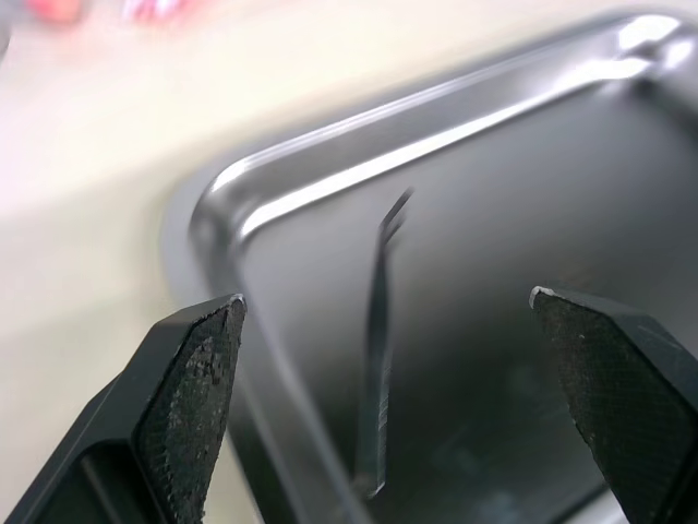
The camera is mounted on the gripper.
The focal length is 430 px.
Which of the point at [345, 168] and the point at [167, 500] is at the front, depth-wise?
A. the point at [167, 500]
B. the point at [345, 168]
A.
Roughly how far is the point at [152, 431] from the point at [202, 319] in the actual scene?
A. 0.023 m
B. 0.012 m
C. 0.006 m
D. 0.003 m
A.
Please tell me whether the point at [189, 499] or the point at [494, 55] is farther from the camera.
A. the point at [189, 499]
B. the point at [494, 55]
B.
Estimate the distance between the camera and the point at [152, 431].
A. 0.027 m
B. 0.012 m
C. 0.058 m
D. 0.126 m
C.
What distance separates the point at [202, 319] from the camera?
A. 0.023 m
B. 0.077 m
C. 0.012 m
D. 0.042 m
B.
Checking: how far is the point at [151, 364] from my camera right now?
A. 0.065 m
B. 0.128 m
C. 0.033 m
A.
